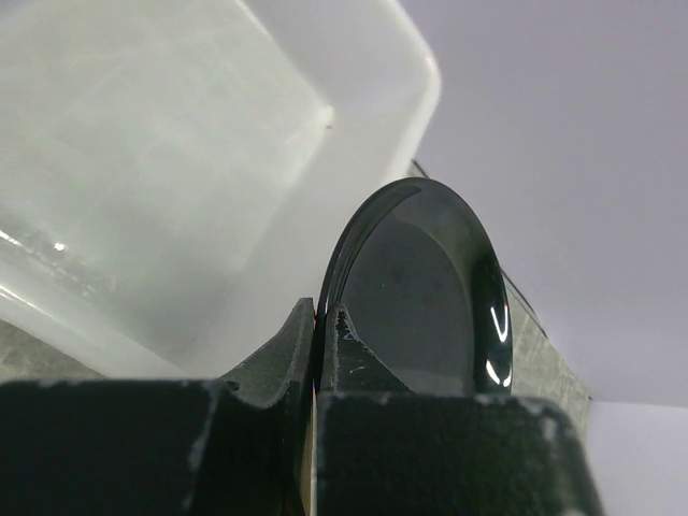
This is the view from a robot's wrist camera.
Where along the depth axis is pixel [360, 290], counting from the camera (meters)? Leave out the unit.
0.168
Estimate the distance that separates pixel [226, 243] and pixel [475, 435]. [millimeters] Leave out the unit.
358
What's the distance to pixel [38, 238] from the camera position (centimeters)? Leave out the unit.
27.6
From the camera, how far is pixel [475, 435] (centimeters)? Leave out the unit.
3.1
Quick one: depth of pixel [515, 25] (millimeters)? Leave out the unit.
410
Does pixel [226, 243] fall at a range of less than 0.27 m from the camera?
No
